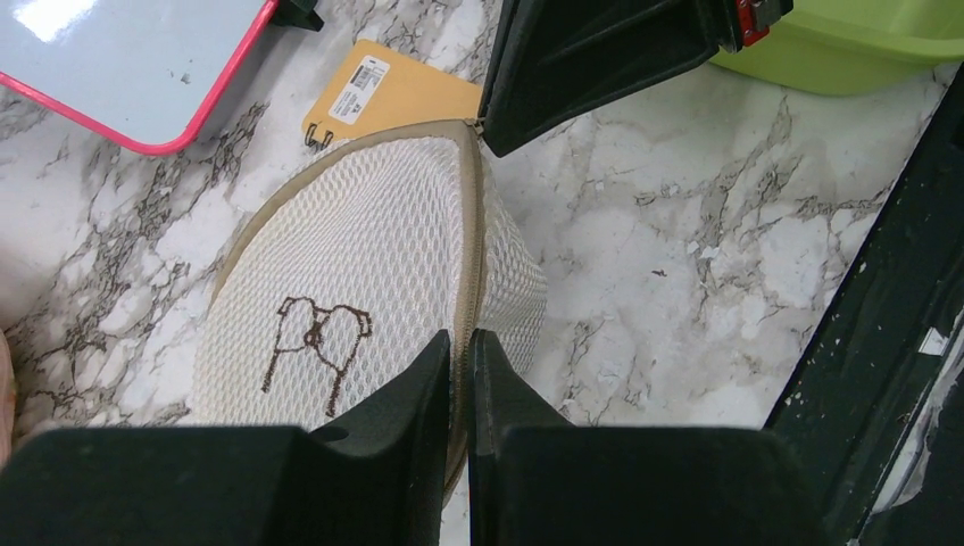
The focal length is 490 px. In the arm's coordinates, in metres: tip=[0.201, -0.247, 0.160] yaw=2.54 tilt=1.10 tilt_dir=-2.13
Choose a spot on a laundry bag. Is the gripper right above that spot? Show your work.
Laundry bag: pixel (380, 258)
Spot straight below the gripper: (492, 365)
Gap right in the picture ≈ -0.031 m
Gap up in the picture ≈ 0.030 m
Picture right, in the arm's axes = (cos(yaw), sin(yaw)) = (cos(2.54), sin(2.54)) = (-0.824, 0.566)
Picture up, in the arm's axes = (-sin(yaw), cos(yaw)) = (-0.566, -0.824)
Move = gap right × picture right + gap up × picture up = -0.031 × (-0.824, 0.566) + 0.030 × (-0.566, -0.824) = (0.009, -0.042) m
New position = tip + move = (0.201, -0.247) + (0.009, -0.042) = (0.210, -0.289) m
Distance to move = √(0.009² + (-0.042)²) = 0.043 m
Lined up (within 0.02 m)? 0.043 ≥ 0.02, so no
